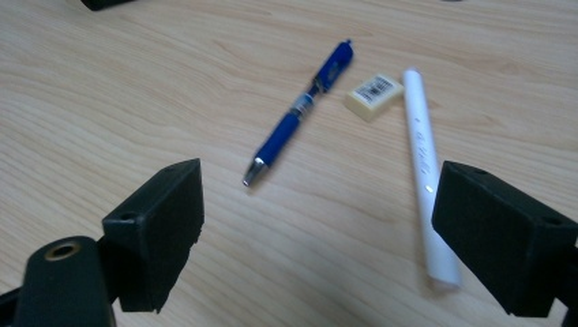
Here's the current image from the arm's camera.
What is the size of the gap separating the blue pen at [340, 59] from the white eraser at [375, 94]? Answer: Approximately 1.5 centimeters.
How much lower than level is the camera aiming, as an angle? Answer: Approximately 55°.
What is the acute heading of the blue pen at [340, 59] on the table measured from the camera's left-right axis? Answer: Approximately 59°.
